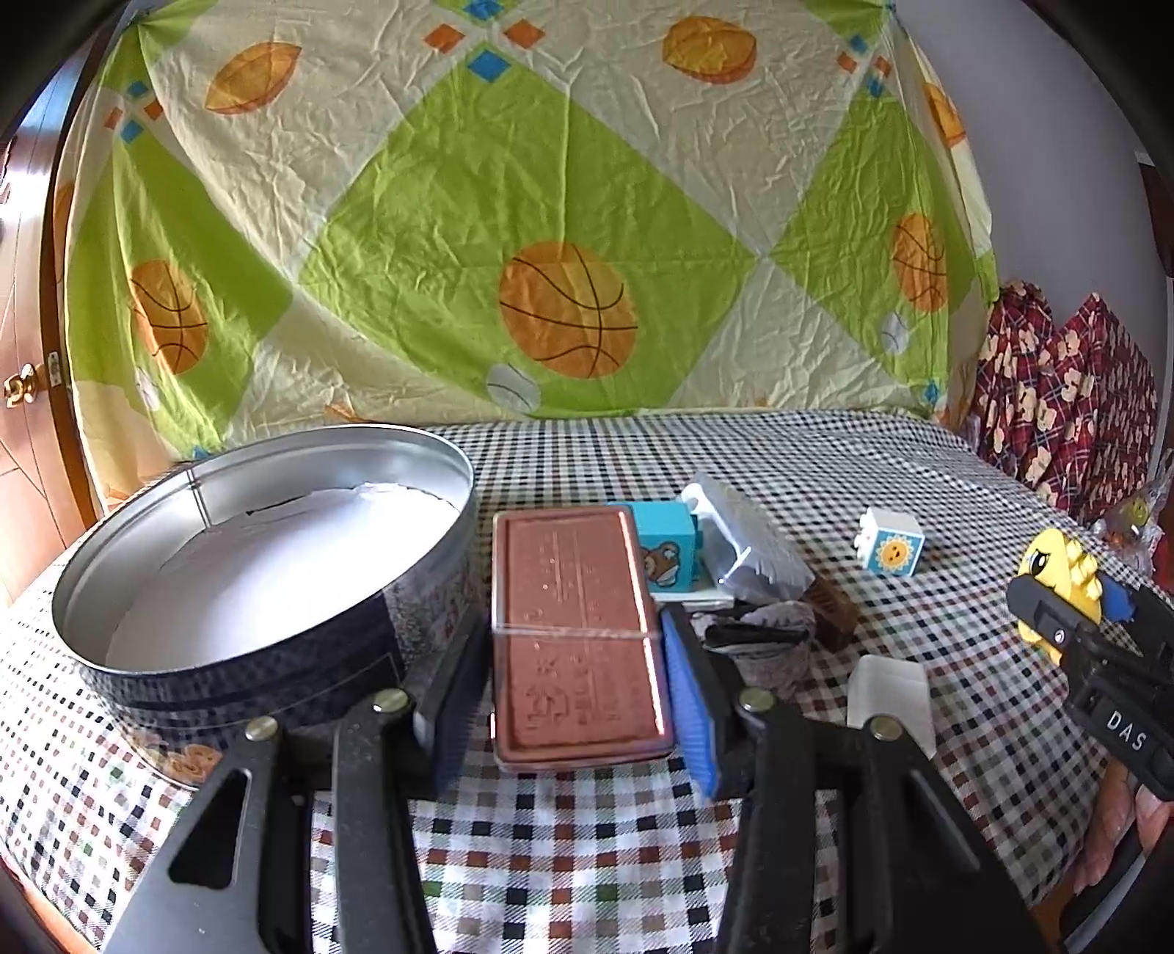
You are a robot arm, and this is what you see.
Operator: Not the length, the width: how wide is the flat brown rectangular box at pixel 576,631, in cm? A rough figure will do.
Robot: Side to side, the width of the flat brown rectangular box at pixel 576,631 is about 4 centimetres.
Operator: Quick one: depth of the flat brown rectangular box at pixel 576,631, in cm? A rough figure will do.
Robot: Seen from the camera, the flat brown rectangular box at pixel 576,631 lies at a depth of 11 centimetres.
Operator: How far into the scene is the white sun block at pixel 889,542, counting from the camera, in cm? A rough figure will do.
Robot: The distance between the lens and the white sun block at pixel 889,542 is 23 centimetres.
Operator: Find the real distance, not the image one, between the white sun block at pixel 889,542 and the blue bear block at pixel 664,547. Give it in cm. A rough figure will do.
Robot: The white sun block at pixel 889,542 and the blue bear block at pixel 664,547 are 17 centimetres apart.
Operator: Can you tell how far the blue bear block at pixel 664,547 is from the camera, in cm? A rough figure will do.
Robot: The depth of the blue bear block at pixel 664,547 is 19 centimetres.
